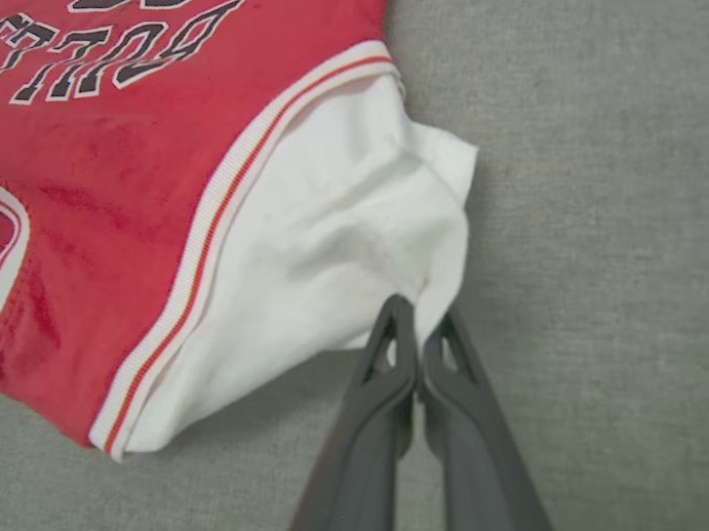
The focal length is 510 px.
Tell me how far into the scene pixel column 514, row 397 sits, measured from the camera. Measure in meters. ~0.128 meters
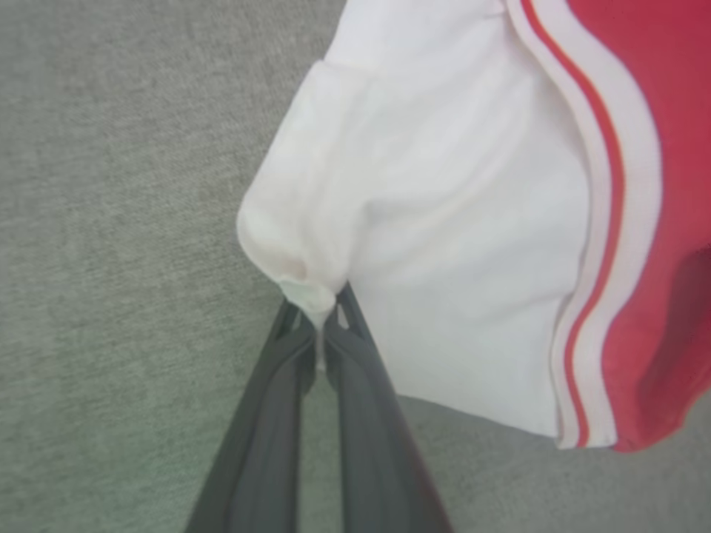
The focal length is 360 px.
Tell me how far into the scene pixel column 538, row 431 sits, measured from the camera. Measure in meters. ~0.116 meters
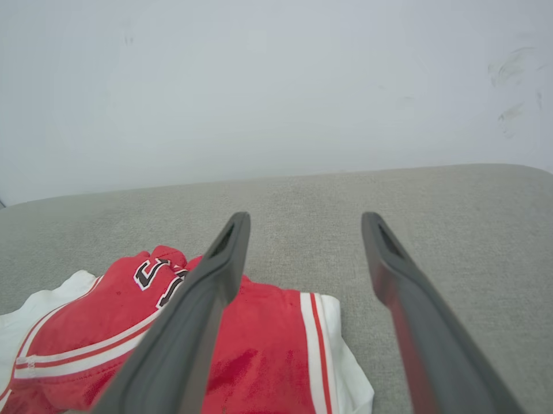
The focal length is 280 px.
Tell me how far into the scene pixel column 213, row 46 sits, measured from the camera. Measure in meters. ~0.557 meters
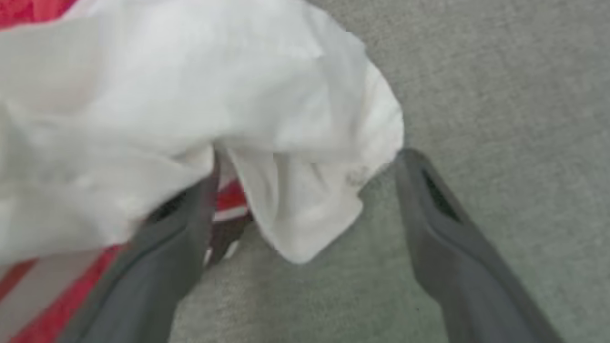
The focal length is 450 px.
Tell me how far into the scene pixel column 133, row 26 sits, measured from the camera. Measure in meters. ~0.087 meters
